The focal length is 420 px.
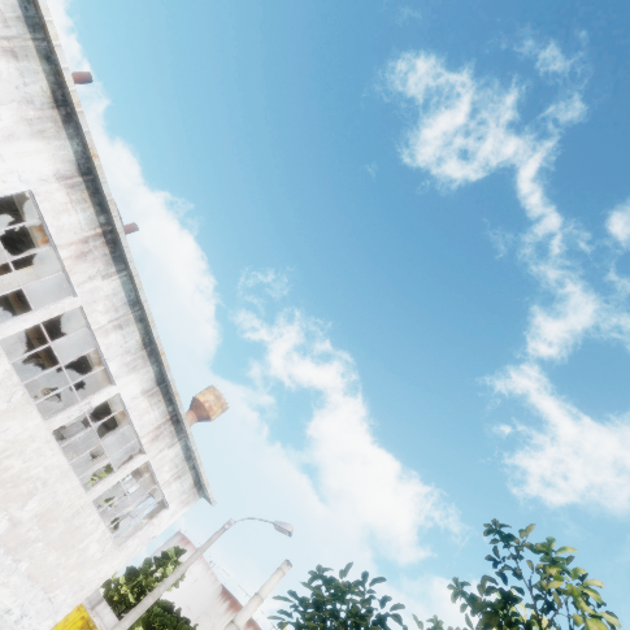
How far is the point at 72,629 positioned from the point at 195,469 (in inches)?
800

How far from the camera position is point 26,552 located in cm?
1640

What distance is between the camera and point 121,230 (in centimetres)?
1481

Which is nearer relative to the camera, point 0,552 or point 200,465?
point 0,552

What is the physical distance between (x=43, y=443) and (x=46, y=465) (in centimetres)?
97

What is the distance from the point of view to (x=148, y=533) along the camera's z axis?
817 inches

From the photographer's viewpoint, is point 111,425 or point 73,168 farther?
point 111,425

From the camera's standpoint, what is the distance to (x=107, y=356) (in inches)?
643

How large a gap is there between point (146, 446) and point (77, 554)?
16.2 feet

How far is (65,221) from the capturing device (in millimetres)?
13823

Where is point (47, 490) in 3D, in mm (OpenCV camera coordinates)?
(-10087, 6594, 16232)

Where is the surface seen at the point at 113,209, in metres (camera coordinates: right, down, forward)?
(-6.86, -3.61, 14.40)

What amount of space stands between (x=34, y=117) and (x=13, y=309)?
1943 cm

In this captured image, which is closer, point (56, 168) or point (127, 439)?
point (56, 168)

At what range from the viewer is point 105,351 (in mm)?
16231

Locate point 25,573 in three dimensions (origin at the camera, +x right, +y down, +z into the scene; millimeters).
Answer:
(-11114, 9906, 16616)

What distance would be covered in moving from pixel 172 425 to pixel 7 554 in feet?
23.1

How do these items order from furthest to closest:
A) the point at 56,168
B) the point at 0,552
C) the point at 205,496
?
the point at 205,496 > the point at 0,552 > the point at 56,168

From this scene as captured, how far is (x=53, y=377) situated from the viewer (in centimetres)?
3031

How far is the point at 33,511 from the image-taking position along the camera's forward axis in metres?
16.1

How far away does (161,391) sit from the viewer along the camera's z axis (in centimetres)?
1874

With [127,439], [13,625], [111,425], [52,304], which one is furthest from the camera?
[111,425]

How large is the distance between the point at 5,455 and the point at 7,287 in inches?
234
